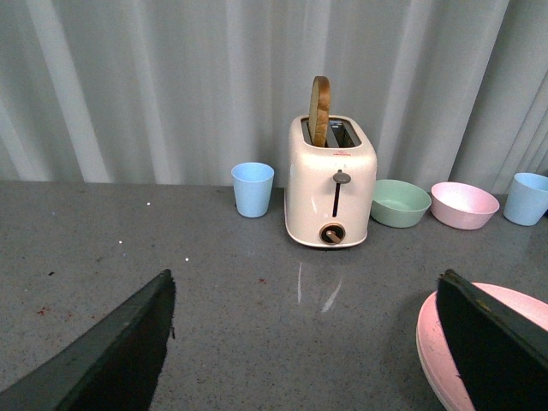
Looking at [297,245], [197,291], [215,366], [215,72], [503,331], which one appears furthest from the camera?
[215,72]

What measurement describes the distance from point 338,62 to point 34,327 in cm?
63.3

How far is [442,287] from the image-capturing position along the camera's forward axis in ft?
0.319

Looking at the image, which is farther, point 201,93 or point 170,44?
point 201,93

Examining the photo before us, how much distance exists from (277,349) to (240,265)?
15.9 cm

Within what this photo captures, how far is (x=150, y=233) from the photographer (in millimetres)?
588

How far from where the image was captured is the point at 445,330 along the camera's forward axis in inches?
3.72

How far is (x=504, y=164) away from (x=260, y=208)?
0.524 m

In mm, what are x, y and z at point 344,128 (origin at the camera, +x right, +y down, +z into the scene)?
(128, -147, 614)

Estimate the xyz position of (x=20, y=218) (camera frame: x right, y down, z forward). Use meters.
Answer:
(-0.461, 0.015, 0.616)

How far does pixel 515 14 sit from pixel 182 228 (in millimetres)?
676

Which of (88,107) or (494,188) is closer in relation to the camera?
(88,107)

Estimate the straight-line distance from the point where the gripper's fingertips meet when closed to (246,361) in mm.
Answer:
320

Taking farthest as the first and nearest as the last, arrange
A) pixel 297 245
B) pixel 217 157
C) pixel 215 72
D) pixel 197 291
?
pixel 217 157 > pixel 215 72 > pixel 297 245 > pixel 197 291

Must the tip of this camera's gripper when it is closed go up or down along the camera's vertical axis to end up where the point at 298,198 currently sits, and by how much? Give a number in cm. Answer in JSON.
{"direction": "up", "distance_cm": 4.0}

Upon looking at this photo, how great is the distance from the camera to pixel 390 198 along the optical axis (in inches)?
27.75

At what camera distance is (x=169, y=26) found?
590mm

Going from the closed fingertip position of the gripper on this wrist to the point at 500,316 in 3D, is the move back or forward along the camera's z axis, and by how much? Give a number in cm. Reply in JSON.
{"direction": "back", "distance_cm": 2.4}

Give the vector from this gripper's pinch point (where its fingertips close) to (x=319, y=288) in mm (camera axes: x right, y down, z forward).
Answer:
(57, 90, 384)

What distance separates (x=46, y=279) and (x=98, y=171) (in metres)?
0.305

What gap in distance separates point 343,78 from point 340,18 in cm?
10.6

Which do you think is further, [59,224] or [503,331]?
[59,224]

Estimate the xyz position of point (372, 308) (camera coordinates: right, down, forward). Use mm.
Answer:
(133, 132, 458)

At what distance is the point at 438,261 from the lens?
54.9 cm

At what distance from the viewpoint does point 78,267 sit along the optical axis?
1.668 feet

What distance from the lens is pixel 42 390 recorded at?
0.187 ft

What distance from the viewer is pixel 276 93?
670 millimetres
